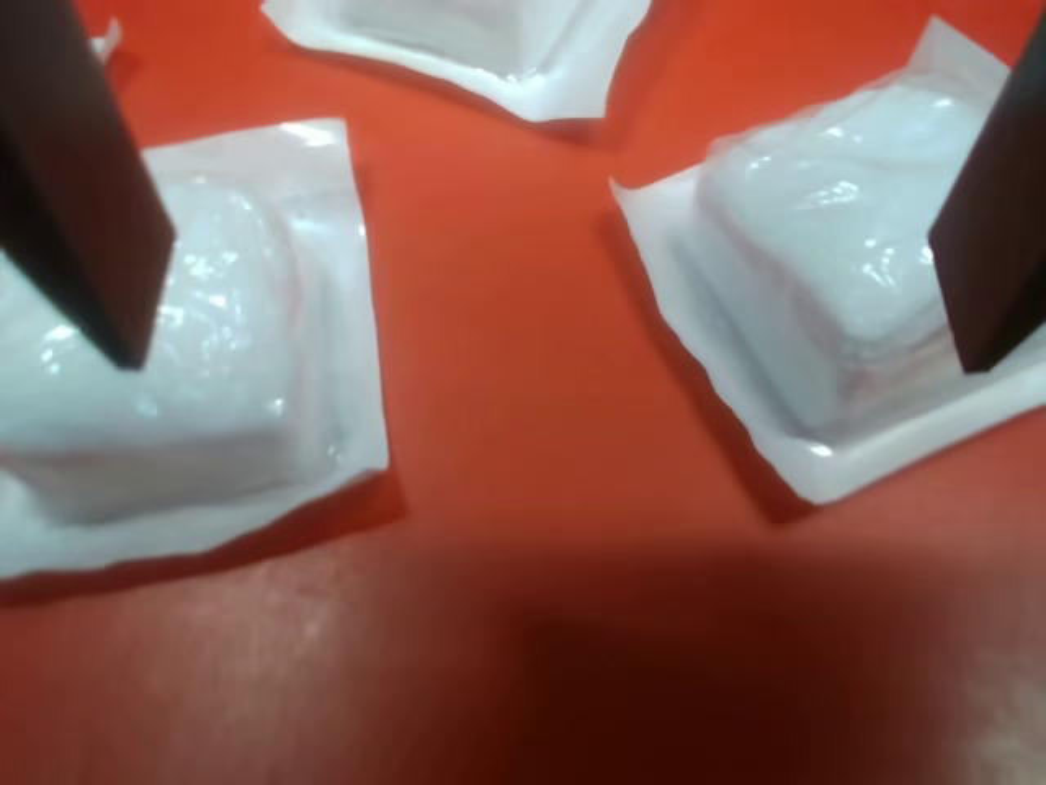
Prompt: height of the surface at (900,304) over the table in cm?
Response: 2.9 cm.

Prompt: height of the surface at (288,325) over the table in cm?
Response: 2.0 cm.

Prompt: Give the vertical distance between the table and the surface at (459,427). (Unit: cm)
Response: 0.0 cm.

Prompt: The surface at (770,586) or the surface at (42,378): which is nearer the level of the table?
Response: The surface at (770,586).

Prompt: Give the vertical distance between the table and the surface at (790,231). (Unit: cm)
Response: 2.7 cm.

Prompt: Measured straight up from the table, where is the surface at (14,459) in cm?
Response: 2.1 cm.

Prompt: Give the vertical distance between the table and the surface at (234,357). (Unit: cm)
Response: 2.5 cm.

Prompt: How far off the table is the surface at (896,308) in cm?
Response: 2.9 cm.

